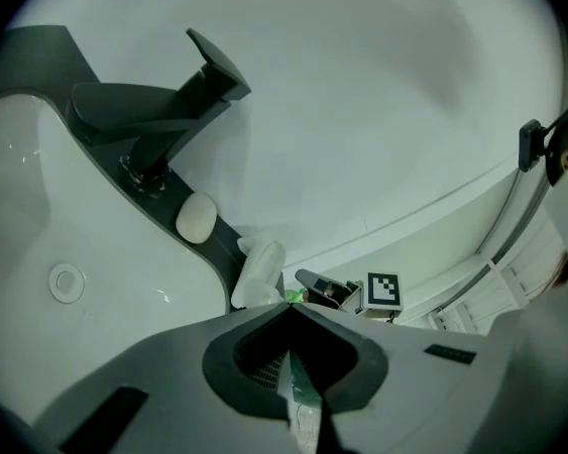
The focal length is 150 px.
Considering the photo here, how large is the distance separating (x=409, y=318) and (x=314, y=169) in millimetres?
3296

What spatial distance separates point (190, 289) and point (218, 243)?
97 mm

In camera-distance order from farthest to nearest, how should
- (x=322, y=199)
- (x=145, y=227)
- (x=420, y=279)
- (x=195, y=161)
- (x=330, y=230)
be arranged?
(x=420, y=279)
(x=330, y=230)
(x=322, y=199)
(x=195, y=161)
(x=145, y=227)

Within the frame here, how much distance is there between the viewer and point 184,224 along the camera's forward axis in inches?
7.42

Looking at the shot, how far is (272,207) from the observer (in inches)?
11.30

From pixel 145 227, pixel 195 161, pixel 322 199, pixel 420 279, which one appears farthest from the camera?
pixel 420 279

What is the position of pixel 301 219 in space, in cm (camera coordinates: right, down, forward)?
(3.5, -1.6, 31.3)

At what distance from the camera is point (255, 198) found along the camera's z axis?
27.0cm

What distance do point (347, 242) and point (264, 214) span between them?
8.93 inches

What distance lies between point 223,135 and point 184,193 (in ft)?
0.367

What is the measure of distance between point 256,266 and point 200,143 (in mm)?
218

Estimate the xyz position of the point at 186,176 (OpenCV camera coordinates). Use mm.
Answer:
(-164, -86, 225)

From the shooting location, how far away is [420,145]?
0.695ft

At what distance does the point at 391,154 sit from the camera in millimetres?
228

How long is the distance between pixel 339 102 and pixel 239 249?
1.014 ft

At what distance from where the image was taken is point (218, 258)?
0.243 m

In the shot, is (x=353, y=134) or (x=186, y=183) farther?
(x=186, y=183)

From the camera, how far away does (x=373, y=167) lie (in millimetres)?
245

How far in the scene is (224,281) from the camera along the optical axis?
232 mm

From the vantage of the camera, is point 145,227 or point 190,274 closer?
point 145,227

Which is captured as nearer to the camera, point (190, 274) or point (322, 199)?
point (190, 274)

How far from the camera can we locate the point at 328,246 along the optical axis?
0.379m

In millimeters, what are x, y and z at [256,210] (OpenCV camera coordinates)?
(-52, -32, 289)
